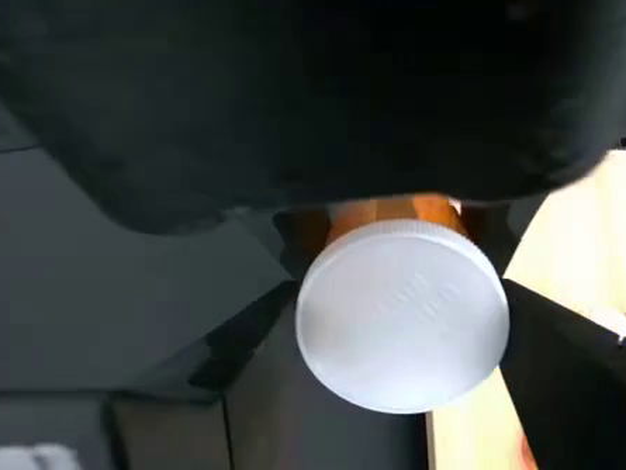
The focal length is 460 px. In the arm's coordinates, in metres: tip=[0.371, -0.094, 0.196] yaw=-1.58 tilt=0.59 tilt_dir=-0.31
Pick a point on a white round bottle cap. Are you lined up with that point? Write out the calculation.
White round bottle cap: at (401, 322)
Where the gripper would land: (394, 295)
Gap right in the image ≈ -0.003 m
Gap up in the image ≈ -0.006 m
Image right, in the arm's axes = (cos(yaw), sin(yaw)) = (cos(-1.58), sin(-1.58)) = (-0.009, -1.000)
Image up, in the arm's axes = (-sin(yaw), cos(yaw)) = (1.000, -0.009)
Move = gap right × image right + gap up × image up = -0.003 × (-0.009, -1.000) + (-0.006) × (1.000, -0.009) = (-0.006, 0.003) m
New position = tip + move = (0.371, -0.094) + (-0.006, 0.003) = (0.365, -0.091) m
Length of the move = √((-0.006)² + 0.003²) = 0.007 m
Lined up (within 0.02 m)? 0.007 < 0.02, so yes
